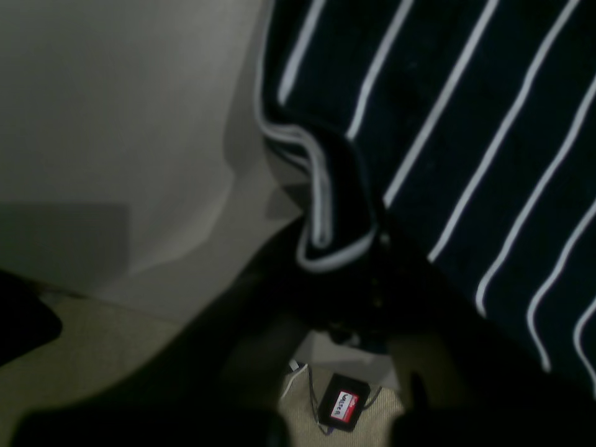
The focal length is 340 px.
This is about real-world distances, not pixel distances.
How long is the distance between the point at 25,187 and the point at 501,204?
162 mm

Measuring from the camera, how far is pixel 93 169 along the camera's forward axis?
0.117 meters

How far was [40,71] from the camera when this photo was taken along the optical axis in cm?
11.3

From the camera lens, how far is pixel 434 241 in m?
0.120

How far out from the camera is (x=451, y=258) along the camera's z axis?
0.122m

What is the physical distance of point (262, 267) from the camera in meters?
0.079

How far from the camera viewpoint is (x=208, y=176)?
11.8 cm

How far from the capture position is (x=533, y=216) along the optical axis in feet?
0.398

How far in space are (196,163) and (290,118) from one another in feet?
0.114

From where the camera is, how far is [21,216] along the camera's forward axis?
118 millimetres

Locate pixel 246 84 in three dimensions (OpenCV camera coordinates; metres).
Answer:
(-0.016, -0.046, 0.114)

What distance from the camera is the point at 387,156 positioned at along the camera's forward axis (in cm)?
11.5

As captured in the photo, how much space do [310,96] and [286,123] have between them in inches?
0.52

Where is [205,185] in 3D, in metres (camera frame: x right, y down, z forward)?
(-0.030, -0.013, 0.118)

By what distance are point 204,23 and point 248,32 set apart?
0.044ft

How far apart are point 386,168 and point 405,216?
0.019 metres

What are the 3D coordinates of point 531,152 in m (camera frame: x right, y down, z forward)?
(0.088, -0.027, 0.116)

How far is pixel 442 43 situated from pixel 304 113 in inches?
2.06
